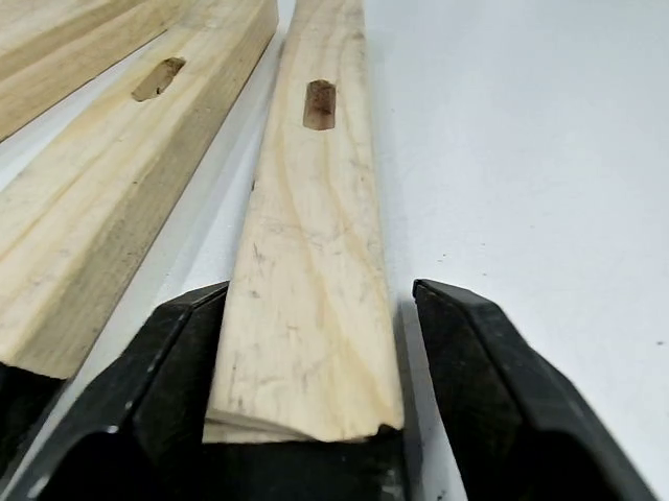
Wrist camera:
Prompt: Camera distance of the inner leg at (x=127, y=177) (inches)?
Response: 3.7 in

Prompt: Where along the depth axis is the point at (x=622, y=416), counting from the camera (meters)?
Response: 0.084 m

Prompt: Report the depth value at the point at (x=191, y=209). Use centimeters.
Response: 12.0 cm

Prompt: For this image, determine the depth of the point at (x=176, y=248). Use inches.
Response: 4.3 in

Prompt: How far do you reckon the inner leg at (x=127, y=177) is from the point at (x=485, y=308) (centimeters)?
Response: 10.4 cm

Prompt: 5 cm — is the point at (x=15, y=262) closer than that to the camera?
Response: no

